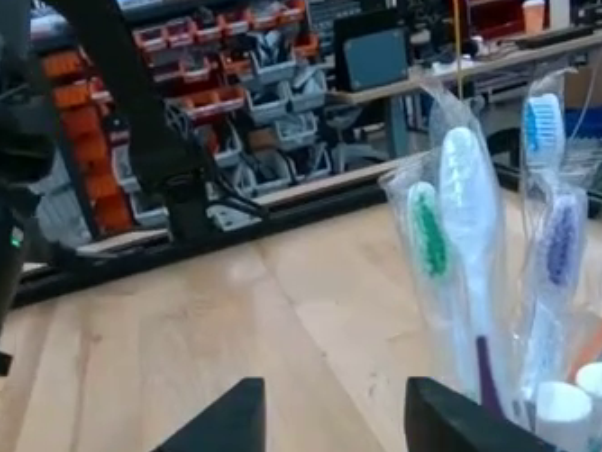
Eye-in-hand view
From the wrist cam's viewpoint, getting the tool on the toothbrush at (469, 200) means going up.
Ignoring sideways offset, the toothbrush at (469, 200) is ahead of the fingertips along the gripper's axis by 2 in.
